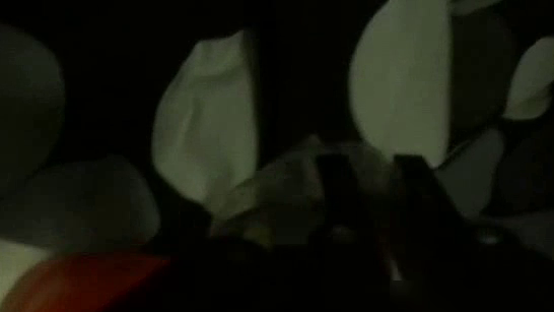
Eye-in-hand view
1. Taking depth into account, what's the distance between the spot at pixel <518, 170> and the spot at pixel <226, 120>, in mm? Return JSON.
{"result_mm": 296}
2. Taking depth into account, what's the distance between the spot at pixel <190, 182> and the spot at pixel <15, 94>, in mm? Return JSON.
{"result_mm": 109}
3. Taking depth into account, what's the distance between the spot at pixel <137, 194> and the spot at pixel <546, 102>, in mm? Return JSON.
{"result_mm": 340}
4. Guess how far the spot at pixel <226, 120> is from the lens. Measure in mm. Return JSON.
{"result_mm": 361}
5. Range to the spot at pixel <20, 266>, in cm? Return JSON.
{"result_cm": 35.8}
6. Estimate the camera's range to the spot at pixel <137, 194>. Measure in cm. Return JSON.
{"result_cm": 36.3}
